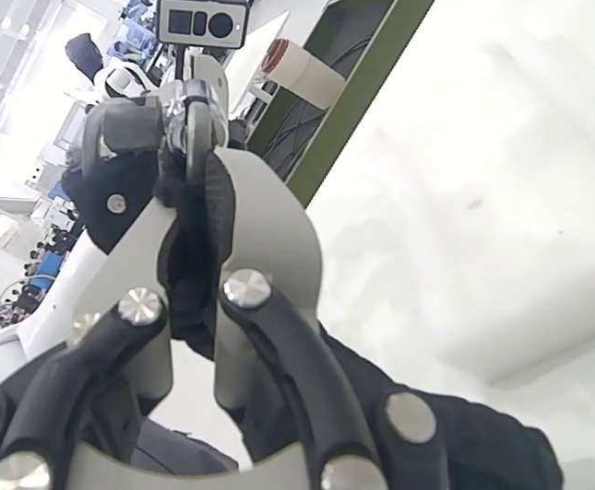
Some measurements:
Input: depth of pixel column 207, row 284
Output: 12.3 cm.
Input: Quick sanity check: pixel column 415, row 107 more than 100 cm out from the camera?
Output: No.
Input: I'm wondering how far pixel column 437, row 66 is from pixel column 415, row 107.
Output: 5.2 cm.
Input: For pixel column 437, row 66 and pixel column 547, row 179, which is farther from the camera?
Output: Pixel column 437, row 66.
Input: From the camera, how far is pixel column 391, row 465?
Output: 7.2 cm.
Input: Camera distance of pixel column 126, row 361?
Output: 7.7 cm.
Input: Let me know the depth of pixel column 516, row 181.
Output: 35.9 cm.
